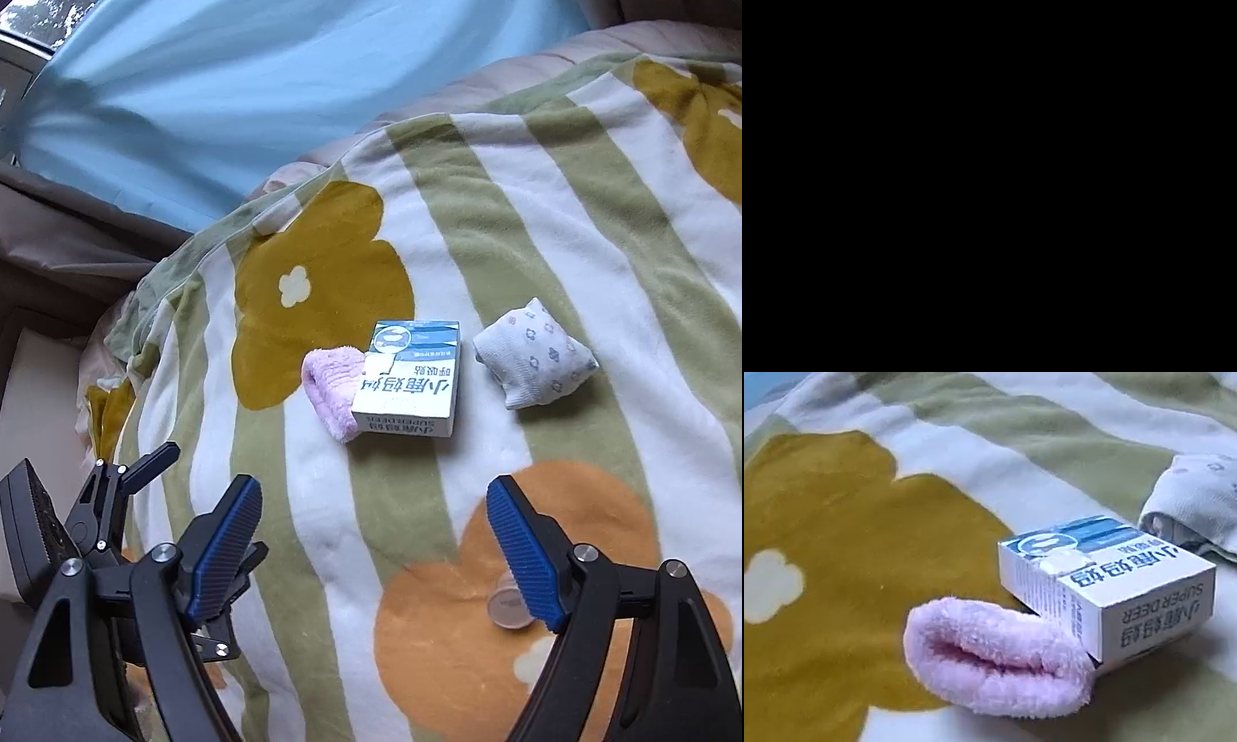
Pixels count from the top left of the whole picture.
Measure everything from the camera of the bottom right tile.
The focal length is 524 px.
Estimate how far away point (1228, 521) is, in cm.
24.3
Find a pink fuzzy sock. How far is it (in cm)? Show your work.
Location: (1001, 663)
Edge pixels: (903, 637), (1093, 687)
Size in the image = sqrt((1093 - 903)^2 + (687 - 637)^2) = 196 px
Physical size: about 7.8 cm
Depth = focal length * physical size / size in the image = 524 * 7.8 / 196 = 20.9 cm
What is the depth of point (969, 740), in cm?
22.2
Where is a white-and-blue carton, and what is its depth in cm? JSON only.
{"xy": [1107, 599], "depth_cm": 19.2}
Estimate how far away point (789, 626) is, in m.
0.27
